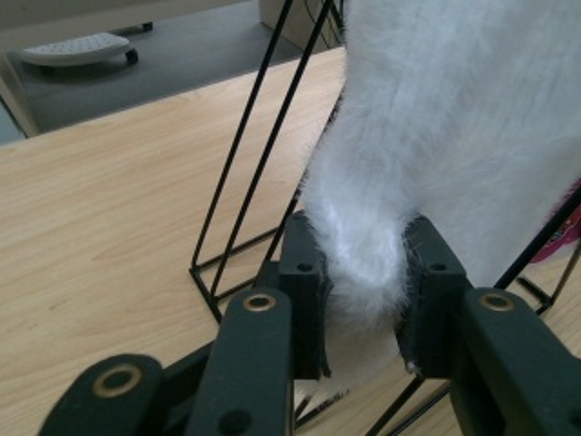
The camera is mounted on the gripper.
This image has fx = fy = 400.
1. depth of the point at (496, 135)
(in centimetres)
About 9.3 cm.
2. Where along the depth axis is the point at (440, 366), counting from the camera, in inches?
About 3.0 in.
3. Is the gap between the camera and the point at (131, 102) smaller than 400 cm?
Yes.
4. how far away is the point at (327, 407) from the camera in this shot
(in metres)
About 0.219 m.
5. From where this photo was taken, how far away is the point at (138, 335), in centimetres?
About 25.1 cm.
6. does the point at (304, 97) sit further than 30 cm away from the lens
Yes.
